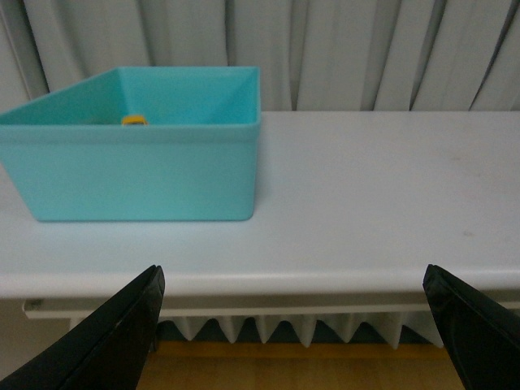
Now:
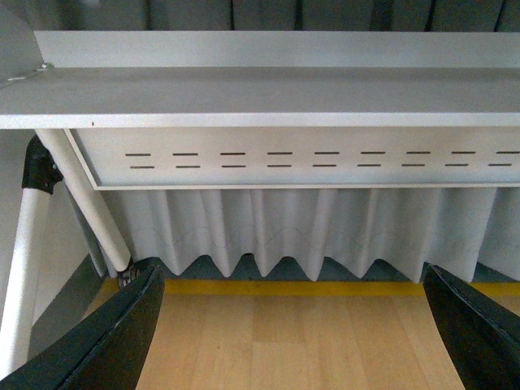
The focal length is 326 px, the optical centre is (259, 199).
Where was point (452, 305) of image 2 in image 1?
on the gripper
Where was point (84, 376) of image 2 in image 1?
on the gripper
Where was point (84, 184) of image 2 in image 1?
hidden
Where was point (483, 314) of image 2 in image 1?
on the gripper
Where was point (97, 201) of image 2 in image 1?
hidden
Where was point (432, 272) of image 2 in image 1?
on the gripper
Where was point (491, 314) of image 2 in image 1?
on the gripper
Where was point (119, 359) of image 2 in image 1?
on the gripper
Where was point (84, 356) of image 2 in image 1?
on the gripper
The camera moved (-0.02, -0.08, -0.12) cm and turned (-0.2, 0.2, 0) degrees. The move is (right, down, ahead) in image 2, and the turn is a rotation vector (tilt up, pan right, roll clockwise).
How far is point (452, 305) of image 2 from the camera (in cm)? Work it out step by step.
Same point in image 1: it moves with the camera, so can't triangulate
Depth ≈ 8.5 cm
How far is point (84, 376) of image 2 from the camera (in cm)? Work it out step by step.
Same point in image 1: it moves with the camera, so can't triangulate
Depth ≈ 6.3 cm
